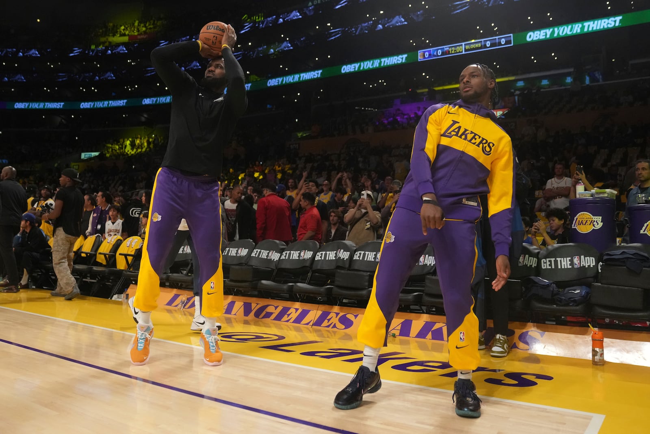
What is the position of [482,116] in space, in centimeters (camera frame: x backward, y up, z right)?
(-283, 55, 86)

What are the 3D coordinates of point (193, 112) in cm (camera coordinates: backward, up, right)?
(-354, 71, -90)

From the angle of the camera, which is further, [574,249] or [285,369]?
[574,249]

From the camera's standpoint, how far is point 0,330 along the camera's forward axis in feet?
15.3

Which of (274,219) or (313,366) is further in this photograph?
(274,219)

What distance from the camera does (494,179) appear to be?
283 cm

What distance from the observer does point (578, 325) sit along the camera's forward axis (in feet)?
16.8

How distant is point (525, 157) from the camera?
525 inches

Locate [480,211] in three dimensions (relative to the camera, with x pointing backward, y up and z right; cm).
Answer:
(-281, 3, 84)

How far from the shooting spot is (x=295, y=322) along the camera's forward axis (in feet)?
18.5

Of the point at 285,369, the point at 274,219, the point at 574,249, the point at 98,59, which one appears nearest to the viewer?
the point at 285,369

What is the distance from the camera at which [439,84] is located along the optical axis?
22.7m

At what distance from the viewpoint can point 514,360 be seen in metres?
3.95

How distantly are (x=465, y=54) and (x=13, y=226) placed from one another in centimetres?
1769

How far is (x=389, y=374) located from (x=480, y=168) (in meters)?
1.49

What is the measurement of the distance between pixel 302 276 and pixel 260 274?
52 centimetres

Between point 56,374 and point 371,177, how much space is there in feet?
36.3

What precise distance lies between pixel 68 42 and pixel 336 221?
2948 cm

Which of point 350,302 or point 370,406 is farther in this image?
point 350,302

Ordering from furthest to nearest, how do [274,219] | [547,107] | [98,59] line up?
[98,59], [547,107], [274,219]

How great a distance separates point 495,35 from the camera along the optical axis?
20.1 meters

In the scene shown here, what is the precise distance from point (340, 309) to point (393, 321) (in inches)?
27.5

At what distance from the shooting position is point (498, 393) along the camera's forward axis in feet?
9.89
